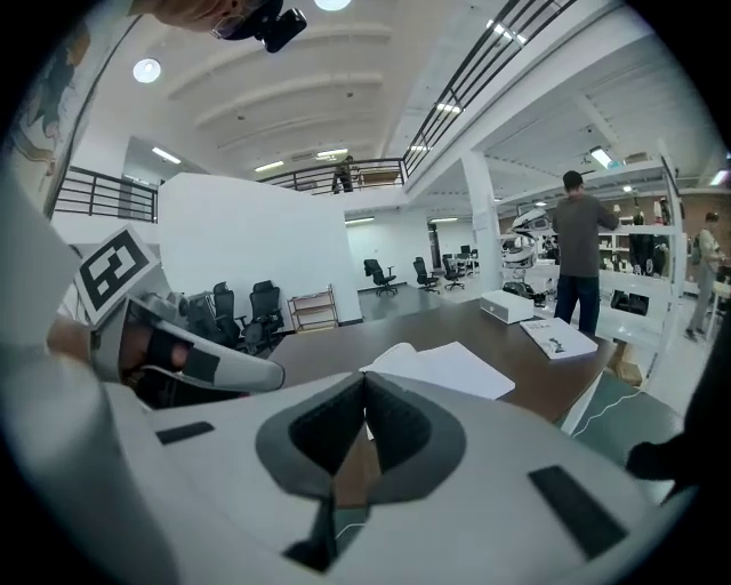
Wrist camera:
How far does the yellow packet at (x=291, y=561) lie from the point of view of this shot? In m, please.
This photo doesn't show any yellow packet.

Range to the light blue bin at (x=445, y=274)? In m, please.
I can't spot any light blue bin.

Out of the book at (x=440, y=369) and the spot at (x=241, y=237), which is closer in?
The book at (x=440, y=369).

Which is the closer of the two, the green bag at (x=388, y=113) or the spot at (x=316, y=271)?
The camera can't see the green bag from here.

